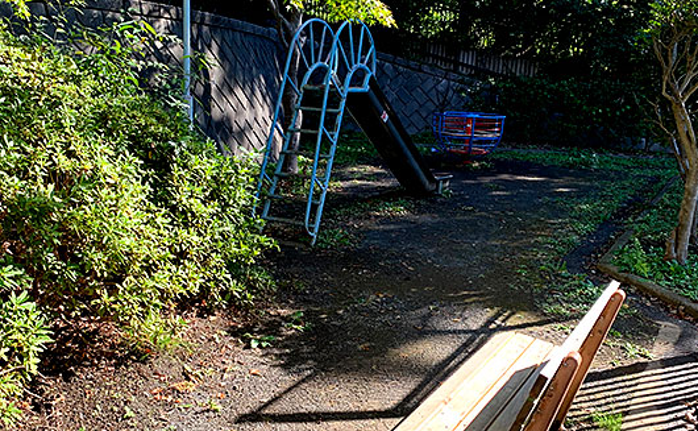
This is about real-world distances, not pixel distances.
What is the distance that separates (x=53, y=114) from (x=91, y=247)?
2.74ft

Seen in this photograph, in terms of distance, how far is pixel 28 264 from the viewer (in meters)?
3.26

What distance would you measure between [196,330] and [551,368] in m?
2.84

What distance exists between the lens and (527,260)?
656cm

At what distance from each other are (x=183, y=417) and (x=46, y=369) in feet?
2.79

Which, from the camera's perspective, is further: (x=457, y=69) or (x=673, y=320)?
(x=457, y=69)

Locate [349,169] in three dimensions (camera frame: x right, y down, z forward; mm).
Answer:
(11, -828, 11674)

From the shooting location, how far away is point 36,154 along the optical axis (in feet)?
11.3

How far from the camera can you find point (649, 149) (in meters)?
17.7

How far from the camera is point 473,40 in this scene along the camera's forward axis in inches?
787

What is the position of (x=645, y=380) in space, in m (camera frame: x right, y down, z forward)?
(1.82, 1.01, 4.01)

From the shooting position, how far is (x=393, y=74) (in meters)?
16.9

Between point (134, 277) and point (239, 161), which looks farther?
point (239, 161)

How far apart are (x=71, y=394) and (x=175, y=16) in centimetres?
669

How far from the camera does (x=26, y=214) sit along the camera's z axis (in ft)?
10.6

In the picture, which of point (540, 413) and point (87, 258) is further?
point (87, 258)

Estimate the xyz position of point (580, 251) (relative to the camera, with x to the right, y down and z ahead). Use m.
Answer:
(2.47, 0.38, 6.97)

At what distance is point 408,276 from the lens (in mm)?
5898

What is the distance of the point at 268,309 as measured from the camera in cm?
493

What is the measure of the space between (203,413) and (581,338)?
6.70 feet

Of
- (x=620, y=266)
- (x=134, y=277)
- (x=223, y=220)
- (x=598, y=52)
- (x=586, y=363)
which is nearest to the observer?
(x=586, y=363)

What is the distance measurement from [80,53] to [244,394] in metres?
2.77

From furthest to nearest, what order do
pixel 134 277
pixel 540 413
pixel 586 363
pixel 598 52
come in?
1. pixel 598 52
2. pixel 134 277
3. pixel 586 363
4. pixel 540 413
